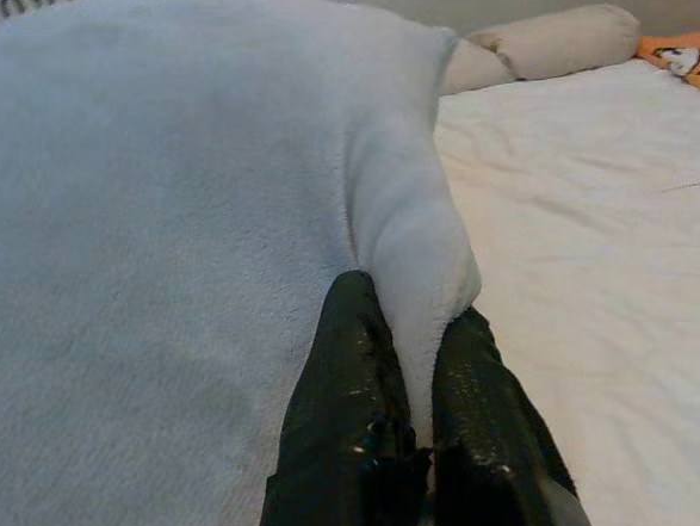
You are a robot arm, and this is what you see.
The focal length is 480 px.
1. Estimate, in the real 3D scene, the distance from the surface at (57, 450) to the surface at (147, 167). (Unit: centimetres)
roughly 6.6 centimetres
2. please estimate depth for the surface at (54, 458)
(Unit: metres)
About 0.082 metres.
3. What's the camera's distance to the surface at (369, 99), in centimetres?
It's roughly 12.5 centimetres from the lens.
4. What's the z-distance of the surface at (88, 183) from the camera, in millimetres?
Estimated at 115 millimetres.
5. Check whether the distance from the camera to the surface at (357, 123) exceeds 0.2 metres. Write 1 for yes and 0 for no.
0
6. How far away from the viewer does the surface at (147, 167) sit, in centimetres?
About 11.9 centimetres.
